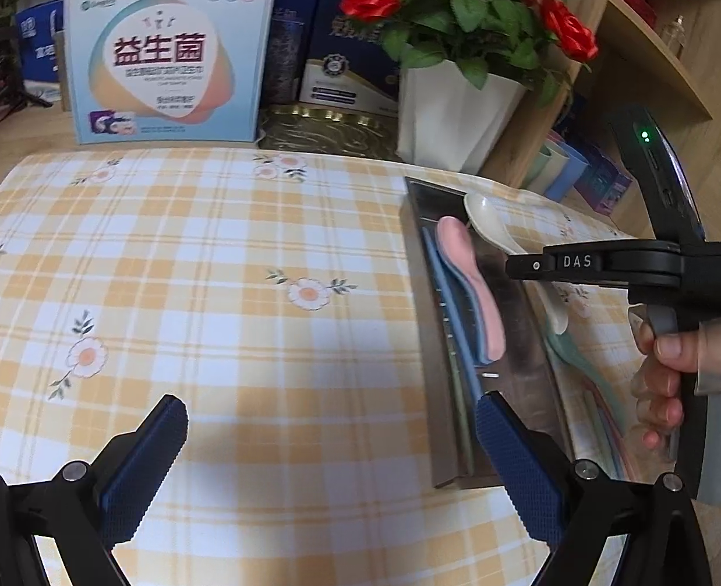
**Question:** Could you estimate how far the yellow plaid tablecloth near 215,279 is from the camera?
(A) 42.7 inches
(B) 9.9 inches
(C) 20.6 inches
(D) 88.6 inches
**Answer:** (B) 9.9 inches

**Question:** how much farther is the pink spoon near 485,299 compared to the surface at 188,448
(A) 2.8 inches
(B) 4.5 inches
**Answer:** (B) 4.5 inches

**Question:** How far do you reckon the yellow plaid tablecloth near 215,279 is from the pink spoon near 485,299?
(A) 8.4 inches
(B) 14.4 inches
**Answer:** (A) 8.4 inches

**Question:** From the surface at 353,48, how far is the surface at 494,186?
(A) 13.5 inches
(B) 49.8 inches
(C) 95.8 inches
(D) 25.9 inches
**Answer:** (A) 13.5 inches

